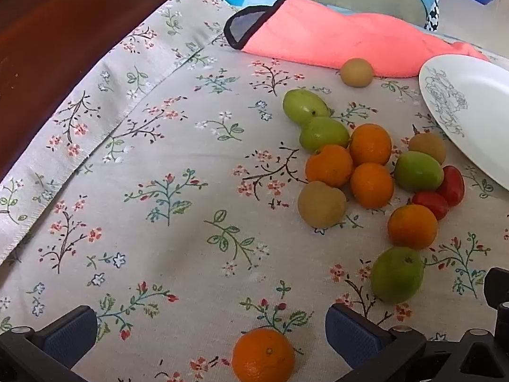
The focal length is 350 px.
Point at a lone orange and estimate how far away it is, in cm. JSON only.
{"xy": [262, 359], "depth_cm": 15.6}
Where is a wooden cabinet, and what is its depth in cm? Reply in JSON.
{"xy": [23, 20], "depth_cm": 21.6}
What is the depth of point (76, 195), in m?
0.258
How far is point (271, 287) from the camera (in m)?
0.199
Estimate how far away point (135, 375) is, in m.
0.181
